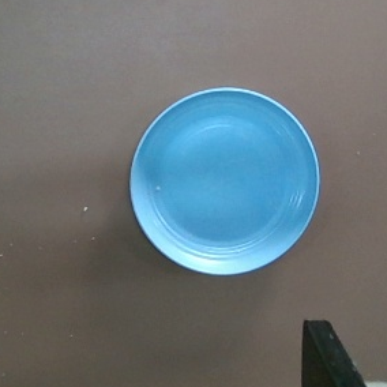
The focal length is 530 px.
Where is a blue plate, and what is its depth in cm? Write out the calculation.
Location: (226, 180)
Edge pixels: (130, 181), (319, 181)
Span in pixels = 319 - 130 = 189 px
Actual span ≈ 19.8 cm
Distance from the camera = focal length * actual span / span in pixels = 530 * 19.8 / 189 = 55.5 cm
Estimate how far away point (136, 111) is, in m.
0.560
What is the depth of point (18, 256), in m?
0.563
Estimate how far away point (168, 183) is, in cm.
56.2
